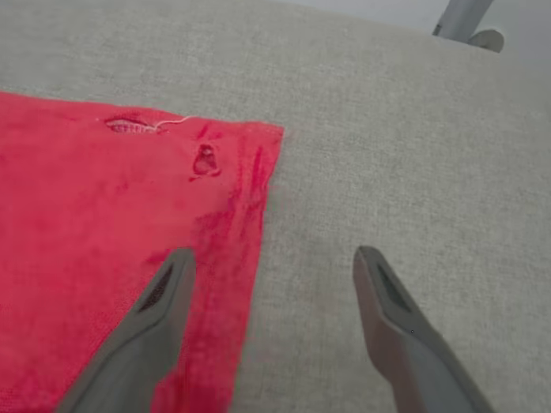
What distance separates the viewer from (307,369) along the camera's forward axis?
0.470ft

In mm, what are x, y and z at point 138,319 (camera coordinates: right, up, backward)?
(-28, -24, -81)

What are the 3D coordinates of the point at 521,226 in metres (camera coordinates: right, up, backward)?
(0.117, -0.009, -0.188)

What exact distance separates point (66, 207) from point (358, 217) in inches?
4.91

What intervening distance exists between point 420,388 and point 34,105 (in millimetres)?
189

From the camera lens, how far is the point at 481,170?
199 mm

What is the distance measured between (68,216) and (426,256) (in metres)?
0.152

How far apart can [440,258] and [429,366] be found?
109 mm

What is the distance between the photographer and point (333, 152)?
190 millimetres

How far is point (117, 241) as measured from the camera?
0.507 feet

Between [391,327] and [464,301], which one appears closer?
[391,327]

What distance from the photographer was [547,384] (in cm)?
15.5

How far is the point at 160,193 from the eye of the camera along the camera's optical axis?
16.3 centimetres

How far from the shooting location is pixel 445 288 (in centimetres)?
16.6

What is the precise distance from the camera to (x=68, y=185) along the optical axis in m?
0.162

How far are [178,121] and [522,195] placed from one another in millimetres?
173

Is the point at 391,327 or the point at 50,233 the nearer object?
the point at 391,327

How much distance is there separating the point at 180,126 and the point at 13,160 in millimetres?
73

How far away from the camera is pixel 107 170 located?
0.544 feet

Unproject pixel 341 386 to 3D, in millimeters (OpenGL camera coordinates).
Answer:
(23, -65, -142)
